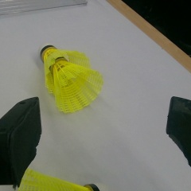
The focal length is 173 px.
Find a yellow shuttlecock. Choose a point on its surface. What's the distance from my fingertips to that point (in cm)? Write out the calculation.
Where the fingertips would meet: pixel (102, 108), depth ~ 11.2 cm
Yellow shuttlecock: pixel (69, 78), depth ~ 21.9 cm
Ahead = object depth - fingertip depth = 21.9 - 11.2 = 10.7 cm
Right of the fingertips ~ -3.3 cm
Down from the fingertips ~ -3.1 cm
Straight-line distance = sqrt(ahead**2 + right**2 + down**2) = sqrt(10.7**2 + (-3.3)**2 + (-3.1)**2) = 11.6 cm
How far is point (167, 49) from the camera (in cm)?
41.8
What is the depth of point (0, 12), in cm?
29.3
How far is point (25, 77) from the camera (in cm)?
23.3
